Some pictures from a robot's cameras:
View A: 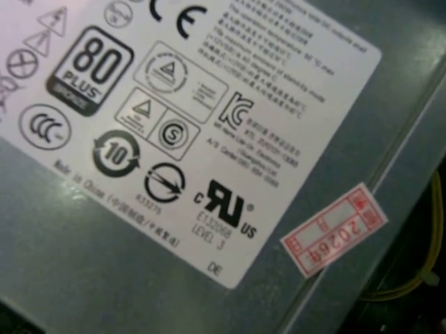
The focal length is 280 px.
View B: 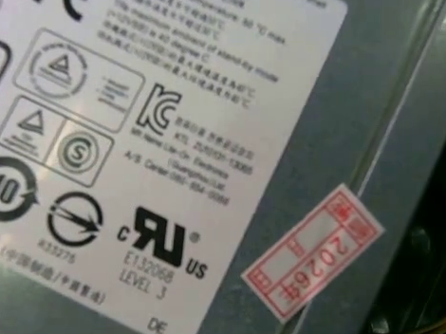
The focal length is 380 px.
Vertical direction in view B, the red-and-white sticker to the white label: up.
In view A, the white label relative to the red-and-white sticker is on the left.
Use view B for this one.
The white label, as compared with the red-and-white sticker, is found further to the left in the image.
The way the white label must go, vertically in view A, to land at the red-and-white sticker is down.
